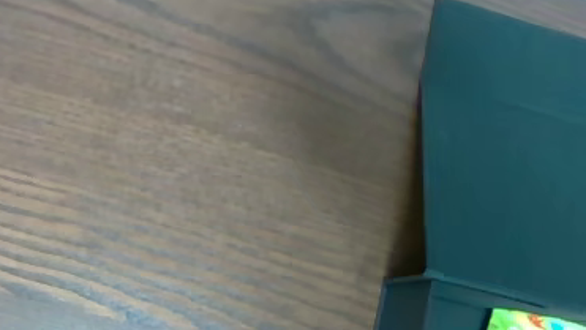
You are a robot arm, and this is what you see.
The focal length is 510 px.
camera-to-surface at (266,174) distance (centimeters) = 38.0
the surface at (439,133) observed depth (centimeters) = 38.3
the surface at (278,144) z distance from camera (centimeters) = 38.8
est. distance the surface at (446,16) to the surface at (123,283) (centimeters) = 33.1
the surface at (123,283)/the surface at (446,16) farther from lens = surface at (446,16)
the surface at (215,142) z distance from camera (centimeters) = 38.1
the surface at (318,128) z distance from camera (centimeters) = 39.5
